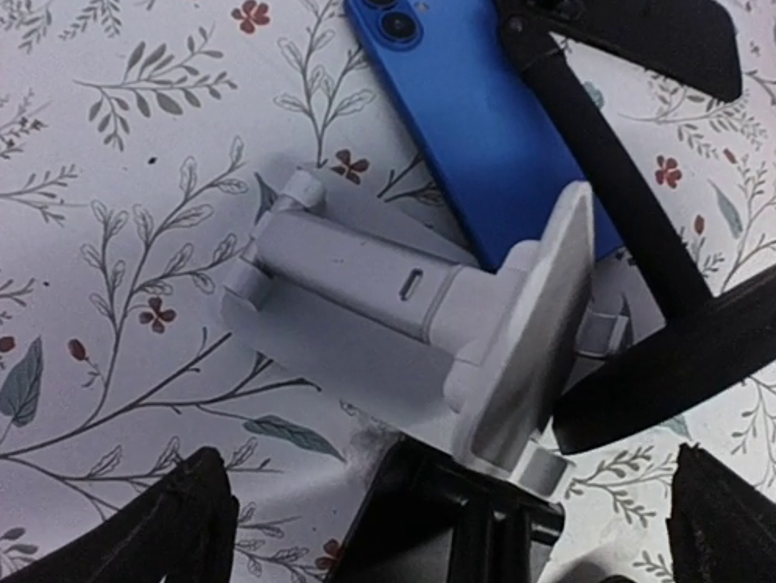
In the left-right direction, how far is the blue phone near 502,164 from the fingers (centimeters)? Roughly 1.9 centimeters right.
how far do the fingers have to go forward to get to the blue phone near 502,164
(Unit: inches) 5.0 inches or so.
